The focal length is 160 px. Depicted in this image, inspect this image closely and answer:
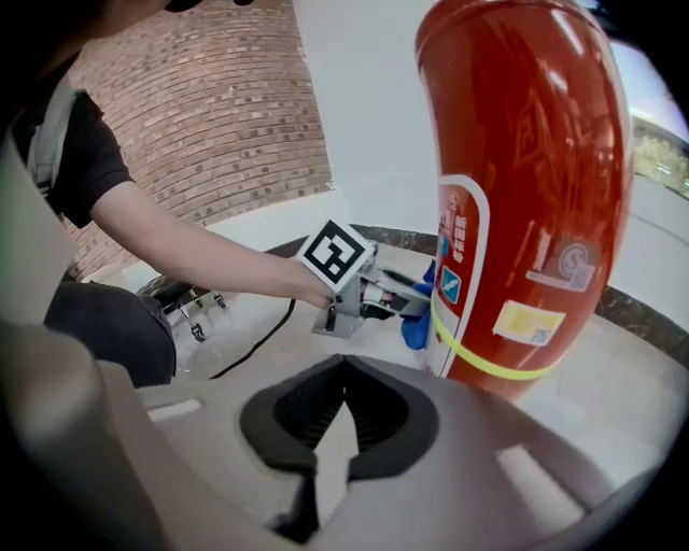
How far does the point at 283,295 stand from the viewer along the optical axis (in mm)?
226

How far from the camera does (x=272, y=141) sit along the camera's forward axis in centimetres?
75.7

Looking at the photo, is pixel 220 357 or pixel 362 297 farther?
pixel 220 357

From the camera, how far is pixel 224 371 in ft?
1.062

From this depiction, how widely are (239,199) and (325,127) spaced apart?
724 mm

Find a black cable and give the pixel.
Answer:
(258, 344)

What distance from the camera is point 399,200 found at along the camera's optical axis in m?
0.677

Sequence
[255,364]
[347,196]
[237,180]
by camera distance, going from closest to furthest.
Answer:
1. [255,364]
2. [237,180]
3. [347,196]

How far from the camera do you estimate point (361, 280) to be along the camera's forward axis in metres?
0.184

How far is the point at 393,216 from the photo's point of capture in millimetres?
746

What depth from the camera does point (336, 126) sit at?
774 millimetres

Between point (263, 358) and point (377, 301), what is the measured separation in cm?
33.8

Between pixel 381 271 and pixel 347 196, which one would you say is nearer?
pixel 381 271

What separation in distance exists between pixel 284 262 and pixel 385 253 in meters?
0.613

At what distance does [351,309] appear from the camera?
0.609 ft

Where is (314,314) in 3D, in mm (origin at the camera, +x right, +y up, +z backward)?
(-94, -114, -467)

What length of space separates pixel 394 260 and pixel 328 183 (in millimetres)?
753

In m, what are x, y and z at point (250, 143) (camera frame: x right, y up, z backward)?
(-0.552, 0.760, -0.696)
